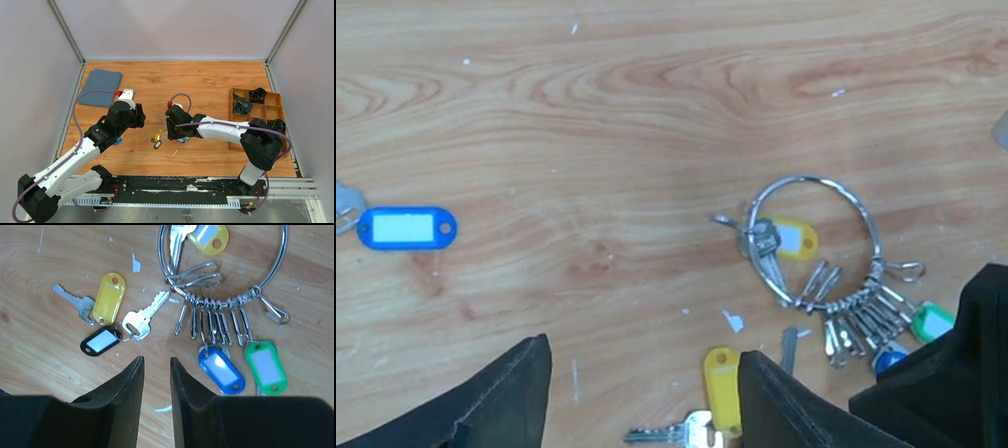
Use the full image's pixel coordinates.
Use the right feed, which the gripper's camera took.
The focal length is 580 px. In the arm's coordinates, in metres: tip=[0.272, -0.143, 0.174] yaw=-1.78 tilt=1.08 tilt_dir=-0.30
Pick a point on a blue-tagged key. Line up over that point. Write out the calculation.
Blue-tagged key: pixel (385, 219)
Going straight down, the gripper lands at: (591, 380)
Error right in the image ~ -0.111 m
Error up in the image ~ 0.078 m
Image right, in the arm's axes = (cos(yaw), sin(yaw)) = (cos(-1.78), sin(-1.78)) = (-0.208, -0.978)
Image up, in the arm's axes = (-sin(yaw), cos(yaw)) = (0.978, -0.208)
Move = error right * image right + error up * image up = -0.111 * (-0.208, -0.978) + 0.078 * (0.978, -0.208) = (0.099, 0.092) m
Goal = tip + move = (0.272, -0.143) + (0.099, 0.092) = (0.371, -0.051) m
Length of the move = sqrt(0.099**2 + 0.092**2) = 0.135 m
Already lined up (within 0.02 m)? 0.135 >= 0.02, so no
